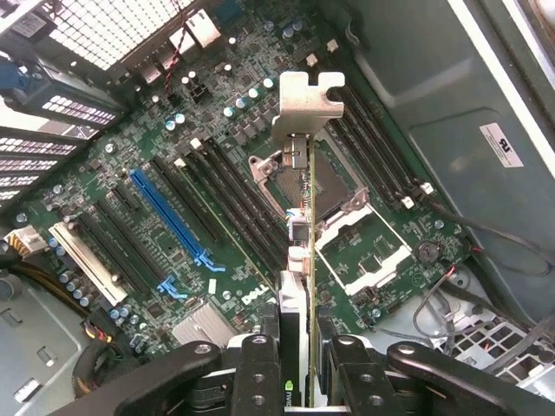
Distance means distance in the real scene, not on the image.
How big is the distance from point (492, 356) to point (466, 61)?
0.248 m

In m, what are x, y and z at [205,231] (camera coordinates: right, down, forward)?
(-0.062, 0.017, 0.301)

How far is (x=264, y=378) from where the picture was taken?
85mm

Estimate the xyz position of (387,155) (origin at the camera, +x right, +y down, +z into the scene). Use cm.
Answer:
(9.7, -5.0, 30.0)

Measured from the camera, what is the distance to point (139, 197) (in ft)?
0.980

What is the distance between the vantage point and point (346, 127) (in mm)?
296

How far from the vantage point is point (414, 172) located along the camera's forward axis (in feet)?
0.986

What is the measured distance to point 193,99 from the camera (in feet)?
0.928

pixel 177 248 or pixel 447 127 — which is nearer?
pixel 447 127

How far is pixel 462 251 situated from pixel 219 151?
24.0 centimetres

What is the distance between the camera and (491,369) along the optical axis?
24.6cm

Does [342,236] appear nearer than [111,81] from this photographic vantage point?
No

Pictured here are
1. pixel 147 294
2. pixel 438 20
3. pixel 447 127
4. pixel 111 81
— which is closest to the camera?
pixel 438 20

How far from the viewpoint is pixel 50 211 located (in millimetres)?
296

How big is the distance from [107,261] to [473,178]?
308 mm

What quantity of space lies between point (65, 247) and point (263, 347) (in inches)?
9.95

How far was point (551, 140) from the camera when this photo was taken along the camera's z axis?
0.157 m

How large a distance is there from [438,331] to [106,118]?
363mm

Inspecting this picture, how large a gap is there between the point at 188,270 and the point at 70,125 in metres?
0.149

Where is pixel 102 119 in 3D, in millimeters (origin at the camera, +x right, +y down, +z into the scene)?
(-136, -73, 265)

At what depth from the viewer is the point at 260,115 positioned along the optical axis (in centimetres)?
29.1

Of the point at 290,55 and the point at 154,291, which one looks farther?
the point at 154,291

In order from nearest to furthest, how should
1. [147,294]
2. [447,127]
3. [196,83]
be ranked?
[447,127], [196,83], [147,294]
